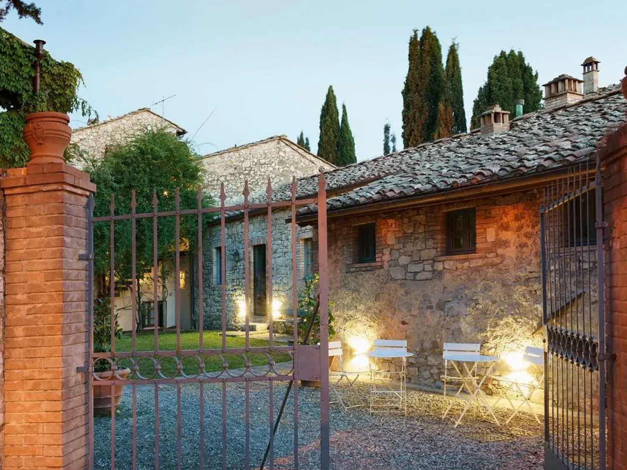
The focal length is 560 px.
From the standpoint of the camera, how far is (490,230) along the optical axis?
8633 millimetres

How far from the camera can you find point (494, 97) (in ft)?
73.2

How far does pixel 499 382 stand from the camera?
8.38 meters

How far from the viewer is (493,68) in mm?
22650

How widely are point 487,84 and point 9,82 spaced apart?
18620mm

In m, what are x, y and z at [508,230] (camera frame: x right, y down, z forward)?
(2.78, -0.05, 8.42)

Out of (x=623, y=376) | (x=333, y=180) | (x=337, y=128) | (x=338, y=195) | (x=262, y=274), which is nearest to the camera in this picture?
(x=623, y=376)

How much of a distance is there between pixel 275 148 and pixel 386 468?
1526cm

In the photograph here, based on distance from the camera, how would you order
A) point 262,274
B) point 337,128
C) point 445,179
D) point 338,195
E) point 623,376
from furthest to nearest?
point 337,128, point 262,274, point 338,195, point 445,179, point 623,376

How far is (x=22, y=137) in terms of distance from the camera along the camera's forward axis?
878 centimetres

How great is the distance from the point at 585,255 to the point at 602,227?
4359mm

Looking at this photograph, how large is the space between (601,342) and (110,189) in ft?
51.1

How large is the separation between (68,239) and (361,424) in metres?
4.62

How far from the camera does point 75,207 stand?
3.45 m

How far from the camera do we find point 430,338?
9400 mm

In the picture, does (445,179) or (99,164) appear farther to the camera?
(99,164)

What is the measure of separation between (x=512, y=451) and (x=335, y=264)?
5887mm

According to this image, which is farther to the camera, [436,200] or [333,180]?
[333,180]

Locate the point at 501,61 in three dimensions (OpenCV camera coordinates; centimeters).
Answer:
(707, -659, 2271)

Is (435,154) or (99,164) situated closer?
(435,154)

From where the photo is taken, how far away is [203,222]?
1876cm

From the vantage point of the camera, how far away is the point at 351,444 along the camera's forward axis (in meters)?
5.85

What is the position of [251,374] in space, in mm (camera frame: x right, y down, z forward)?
(-377, 837, 3305)
